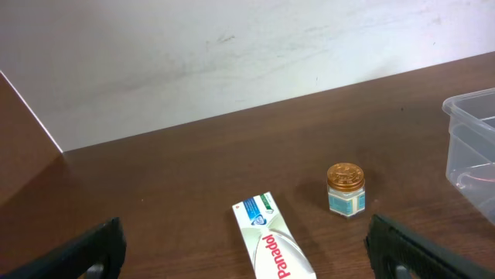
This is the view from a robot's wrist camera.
| the small gold-lidded jar near [344, 173] width, estimated | 3.9 centimetres. |
| less depth (the small gold-lidded jar near [344, 173] vs the white Panadol box near [279, 260]) | The white Panadol box. |
| the small gold-lidded jar near [344, 173] end-to-end length | 6.1 centimetres. |
